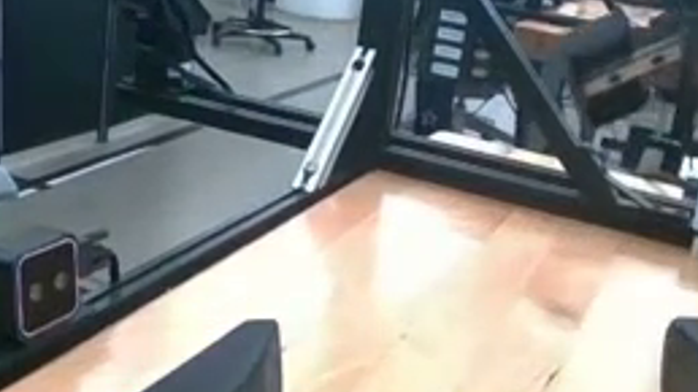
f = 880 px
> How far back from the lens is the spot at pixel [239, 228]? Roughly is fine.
0.64 m.
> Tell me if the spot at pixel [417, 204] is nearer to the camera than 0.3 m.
No.
